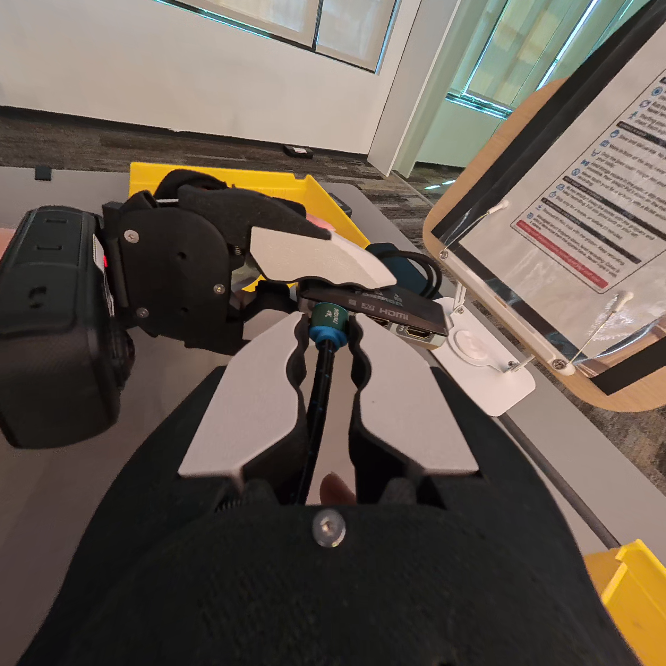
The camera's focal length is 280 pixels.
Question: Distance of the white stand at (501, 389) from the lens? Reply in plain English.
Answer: Around 453 mm.

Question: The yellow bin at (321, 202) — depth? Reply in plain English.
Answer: It's about 503 mm away.

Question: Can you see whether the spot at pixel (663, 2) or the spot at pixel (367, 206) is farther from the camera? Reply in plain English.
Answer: The spot at pixel (367, 206), it's more distant.

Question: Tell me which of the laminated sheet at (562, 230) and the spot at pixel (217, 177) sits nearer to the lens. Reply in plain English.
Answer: The laminated sheet at (562, 230).

